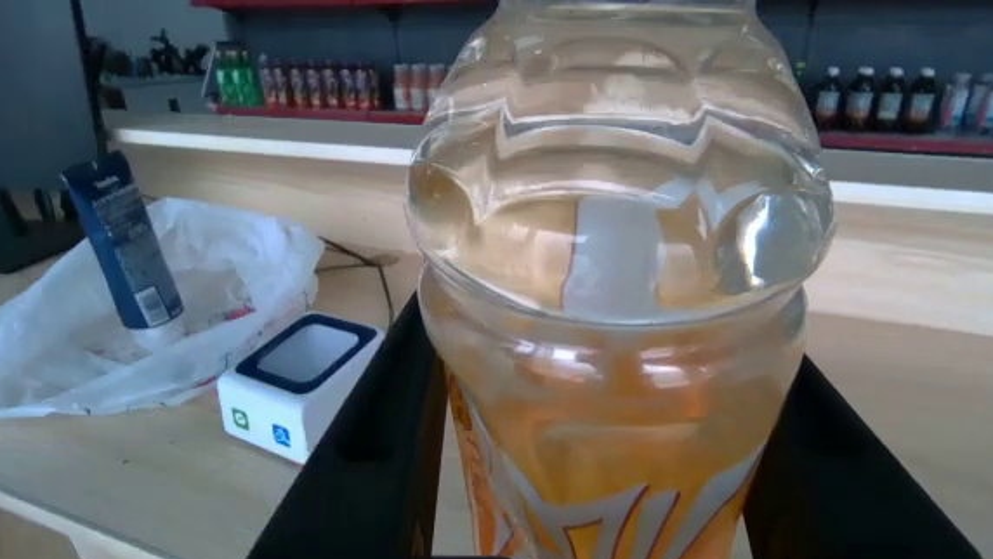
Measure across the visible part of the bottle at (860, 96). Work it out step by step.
True size ≈ 16.7 cm
Edge pixels: (853, 128), (867, 67)
Size in pixels = sqrt((867 - 853)^2 + (128 - 67)^2) = 63 px
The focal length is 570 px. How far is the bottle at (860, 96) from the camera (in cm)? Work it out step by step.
Depth = focal length * true size / size in pixels = 570 * 16.7 / 63 = 151.1 cm
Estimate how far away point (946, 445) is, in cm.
42.1
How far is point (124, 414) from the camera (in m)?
0.468
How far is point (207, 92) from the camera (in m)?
2.146
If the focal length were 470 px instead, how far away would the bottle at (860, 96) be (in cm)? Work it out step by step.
Depth = focal length * true size / size in pixels = 470 * 16.7 / 63 = 124.6 cm
